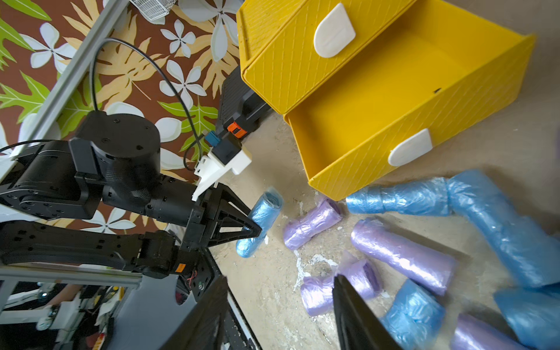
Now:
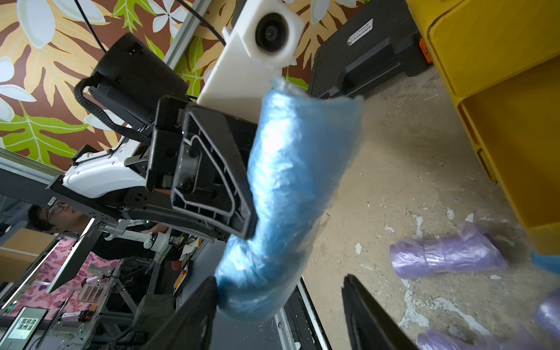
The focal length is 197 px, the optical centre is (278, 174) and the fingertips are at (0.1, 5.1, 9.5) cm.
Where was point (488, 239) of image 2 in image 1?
[328, 203]
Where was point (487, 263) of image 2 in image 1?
[330, 219]
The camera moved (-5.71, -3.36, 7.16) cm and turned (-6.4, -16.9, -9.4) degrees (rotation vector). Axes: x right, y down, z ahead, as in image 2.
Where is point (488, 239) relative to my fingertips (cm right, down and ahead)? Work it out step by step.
Same point in image 1: (328, 203)
Lens distortion: small
With the camera's turn undone = (328, 203) rotated by (6.4, 16.9, 9.4) degrees = (391, 197)
Shift in x = 391 - 488 = -97 px
Pixels from centre = 391 - 278 = 113 px
Depth = (focal length * move right - pixels from centre * move ahead) / shift = (197 * (-5.71) - 113 * 7.16) / (-97) = (-1124.87 - 809.08) / (-97) = -1933.95 / (-97) = 19.9 cm
Right of the camera ~ 21.3 cm
Down from the camera ~ 6.2 cm
From the fingertips = (right, down, depth) - fingertips = (21.3, 6.2, 19.9) - (0.1, 5.1, 9.5) = (21.2, 1.1, 10.4) cm
Would closing now pinch that exact spot? no
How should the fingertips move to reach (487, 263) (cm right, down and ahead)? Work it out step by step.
Same point in image 1: (330, 219)
Lens distortion: small
With the camera's turn undone = (330, 219) rotated by (6.4, 16.9, 9.4) degrees = (390, 214)
Shift in x = 390 - 487 = -97 px
Pixels from centre = 390 - 278 = 112 px
Depth = (focal length * move right - pixels from centre * move ahead) / shift = (197 * (-5.71) - 112 * 7.16) / (-97) = (-1124.87 - 801.92) / (-97) = -1926.79 / (-97) = 19.9 cm
Right of the camera ~ 21.2 cm
Down from the camera ~ 8.4 cm
From the fingertips = (right, down, depth) - fingertips = (21.2, 8.4, 19.9) - (0.1, 5.1, 9.5) = (21.1, 3.3, 10.4) cm
Would closing now pinch that exact spot? no
